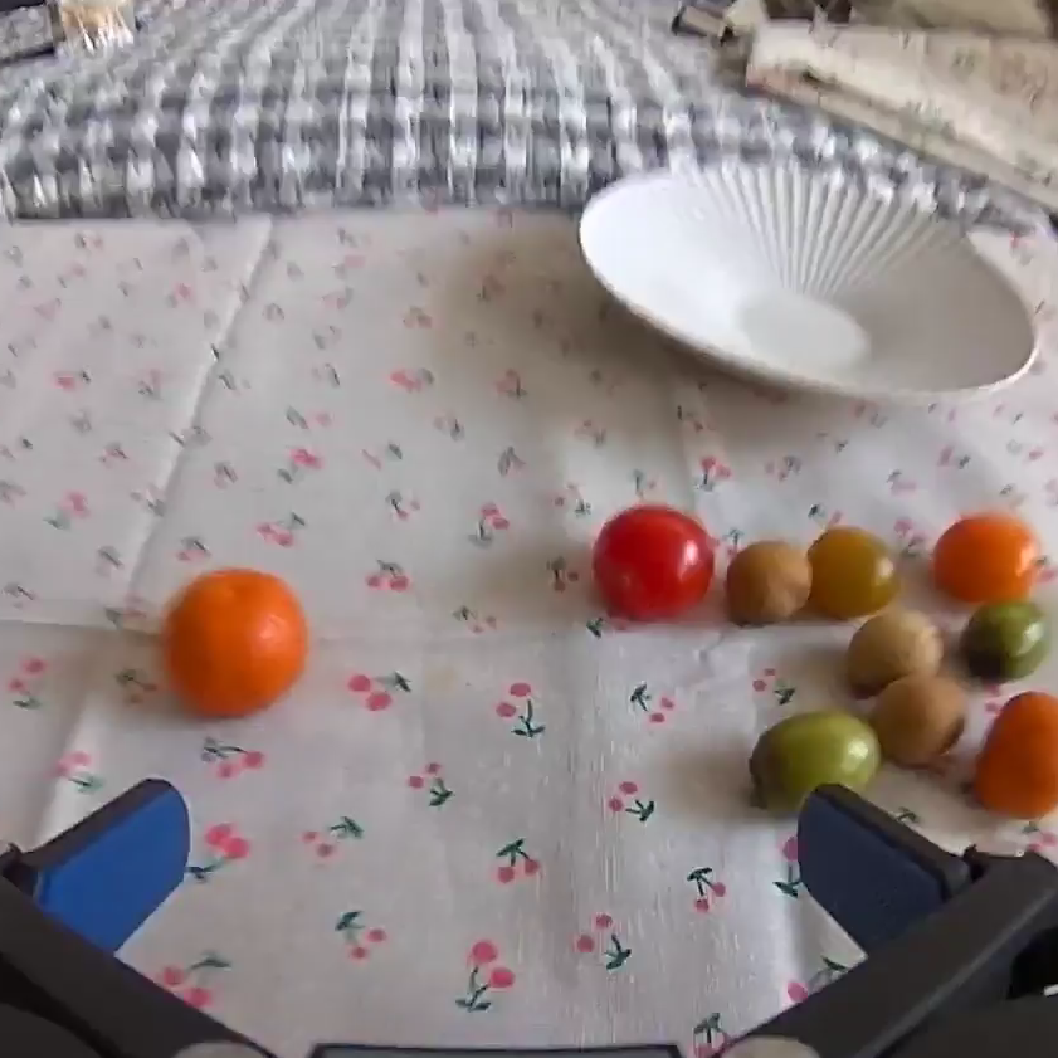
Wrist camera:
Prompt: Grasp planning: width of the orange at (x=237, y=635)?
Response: approximately 40 millimetres

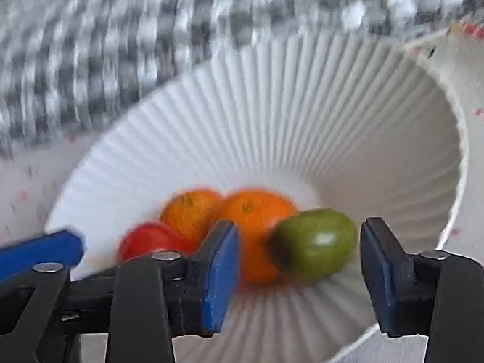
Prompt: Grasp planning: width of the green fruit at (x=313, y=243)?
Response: approximately 35 millimetres

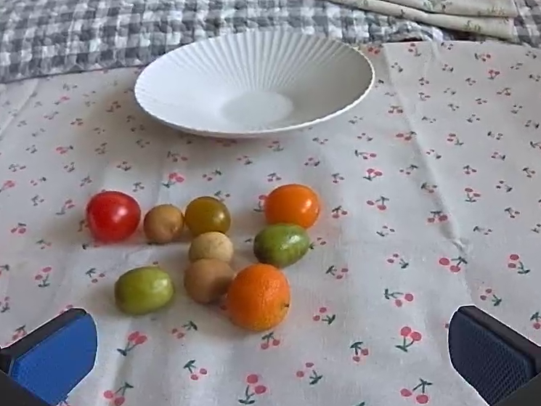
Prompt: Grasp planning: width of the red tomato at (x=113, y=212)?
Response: approximately 37 millimetres

